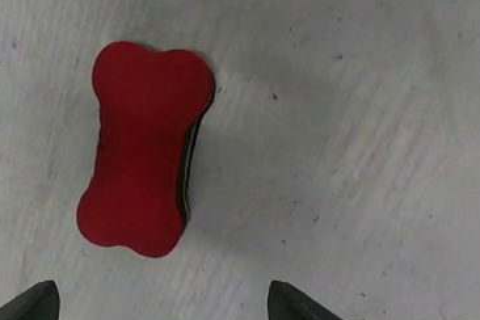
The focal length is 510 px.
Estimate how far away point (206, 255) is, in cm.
19.9
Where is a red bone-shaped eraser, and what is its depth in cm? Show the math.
Location: (142, 148)
Endpoints: (128, 247), (158, 50)
Apparent span = sqrt((158 - 128)^2 + (247 - 50)^2) = 199 px
Physical span: about 6.7 cm
Distance = focal length * physical span / apparent span = 510 * 6.7 / 199 = 17.2 cm
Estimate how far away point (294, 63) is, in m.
0.173
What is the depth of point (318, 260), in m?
0.192
